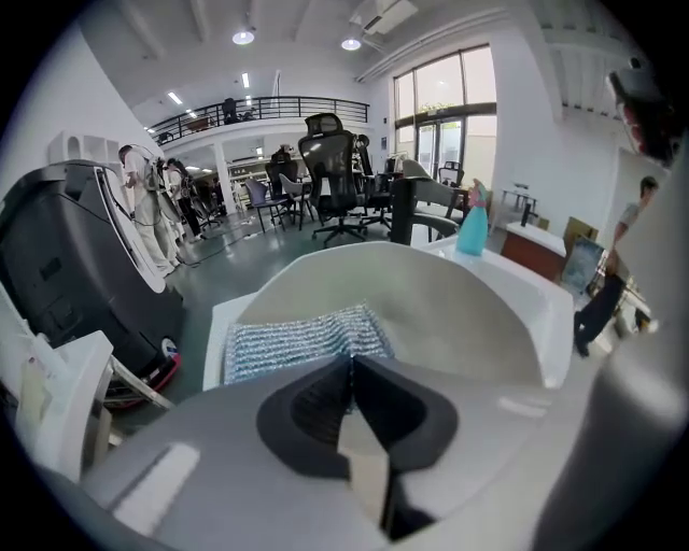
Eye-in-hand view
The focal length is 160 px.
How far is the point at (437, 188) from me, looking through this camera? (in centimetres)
The point at (437, 188) sits about 88.5 cm away.

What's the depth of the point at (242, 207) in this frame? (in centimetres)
The point at (242, 207) sits about 472.6 cm away.

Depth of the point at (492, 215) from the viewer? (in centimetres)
It's about 264.8 cm away.

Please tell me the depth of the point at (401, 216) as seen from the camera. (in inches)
Roughly 10.6 in from the viewpoint.

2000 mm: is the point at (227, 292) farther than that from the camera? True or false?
False.

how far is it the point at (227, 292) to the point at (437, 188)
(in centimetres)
Around 165.8 cm.

